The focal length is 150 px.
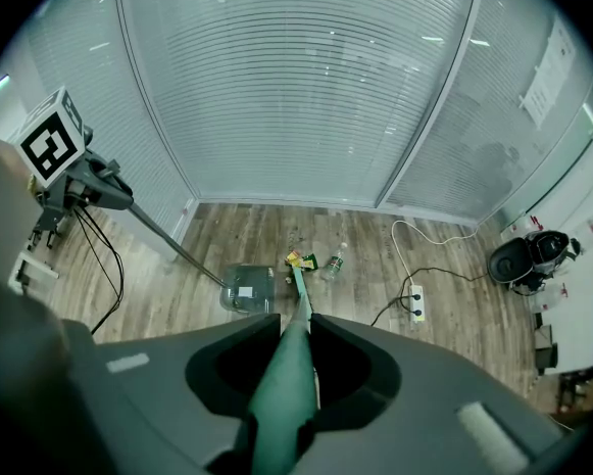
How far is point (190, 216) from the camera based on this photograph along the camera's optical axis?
89.5 cm

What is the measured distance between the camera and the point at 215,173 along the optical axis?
31.78 inches

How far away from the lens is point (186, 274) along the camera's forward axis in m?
0.727

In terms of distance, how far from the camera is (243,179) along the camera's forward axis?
0.853 m

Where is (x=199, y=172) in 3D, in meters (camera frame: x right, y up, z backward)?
(-0.572, 0.390, -0.790)

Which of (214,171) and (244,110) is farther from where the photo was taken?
(214,171)

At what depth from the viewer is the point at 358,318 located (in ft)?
2.148

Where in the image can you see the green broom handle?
[288,368]

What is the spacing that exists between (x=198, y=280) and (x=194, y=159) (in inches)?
25.93

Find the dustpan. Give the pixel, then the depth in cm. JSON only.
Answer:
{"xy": [248, 289], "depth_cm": 69.1}

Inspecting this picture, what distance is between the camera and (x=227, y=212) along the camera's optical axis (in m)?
0.938

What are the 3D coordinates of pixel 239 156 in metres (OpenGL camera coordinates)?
(-0.295, 0.418, -0.723)

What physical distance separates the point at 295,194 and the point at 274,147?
332mm

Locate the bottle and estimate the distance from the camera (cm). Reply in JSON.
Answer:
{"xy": [334, 264], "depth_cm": 74.0}

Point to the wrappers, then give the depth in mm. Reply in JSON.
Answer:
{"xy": [301, 258], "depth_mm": 781}

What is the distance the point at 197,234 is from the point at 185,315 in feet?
1.539

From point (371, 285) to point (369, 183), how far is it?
580 millimetres

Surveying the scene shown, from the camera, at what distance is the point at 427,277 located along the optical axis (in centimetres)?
76.1

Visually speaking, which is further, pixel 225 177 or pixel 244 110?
pixel 225 177

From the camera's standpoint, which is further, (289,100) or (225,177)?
(225,177)

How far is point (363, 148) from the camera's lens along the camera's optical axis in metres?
0.651
